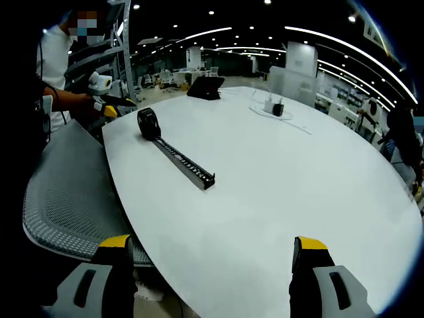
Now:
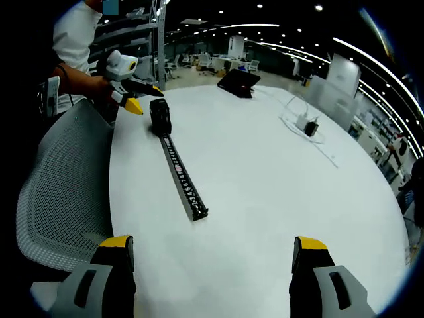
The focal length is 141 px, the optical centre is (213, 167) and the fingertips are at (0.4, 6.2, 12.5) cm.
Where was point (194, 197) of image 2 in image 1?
[199, 173]
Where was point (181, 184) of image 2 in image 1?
[185, 167]
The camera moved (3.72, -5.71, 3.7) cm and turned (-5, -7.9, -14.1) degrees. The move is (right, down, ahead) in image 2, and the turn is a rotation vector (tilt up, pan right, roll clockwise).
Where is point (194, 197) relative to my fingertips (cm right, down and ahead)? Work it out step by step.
Same point in image 1: (199, 173)
Lens distortion: small
Corrected for the turn = (199, 173) rotated by (5, 7.9, 14.1) degrees = (219, 160)
Disparity in y = 160 − 197 = -37 px
Pixels from centre = 160 − 167 = -7 px
Depth = (focal length × move down − pixels from centre × move ahead) ÷ disparity = (141 × (-5.71) − (-7) × 3.7) ÷ (-37) = (-805.11 − (-25.9)) ÷ (-37) = -779.21 ÷ (-37) = 21.1 cm
Right of the camera = (x − centre x) × depth ÷ focal length = (194 − 213) × 21.1 ÷ 141 = -2.8 cm
Down from the camera = (y − centre y) × depth ÷ focal length = (197 − 167) × 21.1 ÷ 141 = 4.5 cm
Offset = (right, down, depth) − fingertips = (-2.8, 4.5, 21.1) − (0.4, 6.2, 12.5) = (-3.2, -1.7, 8.6) cm
Between the fingers? no
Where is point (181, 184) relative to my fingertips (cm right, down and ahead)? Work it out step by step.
Same point in image 1: (185, 167)
Lens distortion: small
Corrected for the turn = (185, 167) rotated by (5, 7.9, 14.1) degrees = (207, 150)
Disparity in y = 150 − 184 = -34 px
Pixels from centre = 150 − 167 = -17 px
Depth = (focal length × move down − pixels from centre × move ahead) ÷ disparity = (141 × (-5.71) − (-17) × 3.7) ÷ (-34) = (-805.11 − (-62.9)) ÷ (-34) = -742.21 ÷ (-34) = 21.8 cm
Right of the camera ≈ -5.1 cm
Down from the camera ≈ 2.6 cm
Offset = (right, down, depth) − fingertips = (-5.1, 2.6, 21.8) − (0.4, 6.2, 12.5) = (-5.5, -3.6, 9.3) cm
Between the fingers? no
